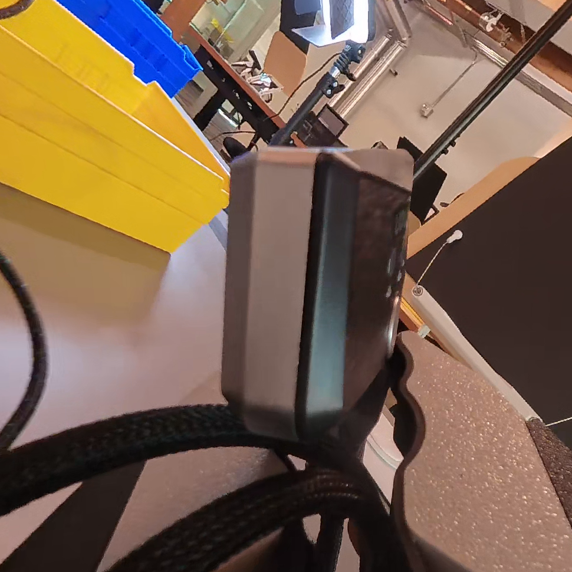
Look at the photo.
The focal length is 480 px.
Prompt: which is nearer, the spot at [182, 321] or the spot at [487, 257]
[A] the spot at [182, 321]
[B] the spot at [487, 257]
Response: A

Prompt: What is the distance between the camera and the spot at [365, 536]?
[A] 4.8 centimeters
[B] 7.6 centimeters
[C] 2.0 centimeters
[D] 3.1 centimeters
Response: B

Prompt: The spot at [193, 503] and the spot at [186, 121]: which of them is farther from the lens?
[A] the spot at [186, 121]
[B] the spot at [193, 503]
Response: A

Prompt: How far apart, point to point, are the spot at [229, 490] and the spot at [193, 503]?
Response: 0.6 centimeters

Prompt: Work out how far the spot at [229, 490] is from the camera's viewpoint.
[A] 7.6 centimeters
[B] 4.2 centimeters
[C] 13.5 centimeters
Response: A

